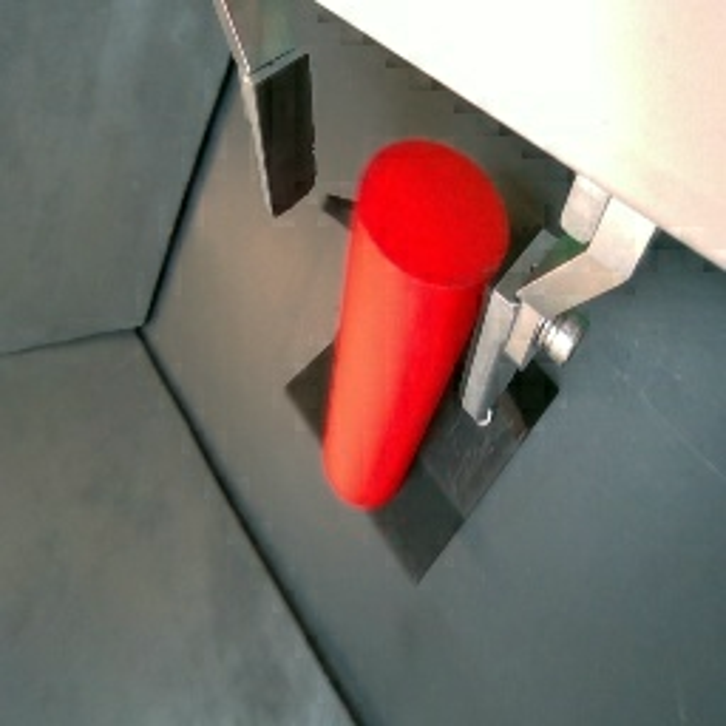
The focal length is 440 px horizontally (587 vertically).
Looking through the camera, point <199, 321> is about 15 in away.
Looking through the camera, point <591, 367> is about 9 in away.
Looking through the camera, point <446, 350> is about 6 in away.
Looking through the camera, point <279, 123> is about 6 in away.
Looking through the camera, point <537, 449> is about 9 in away.
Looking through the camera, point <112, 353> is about 17 in away.
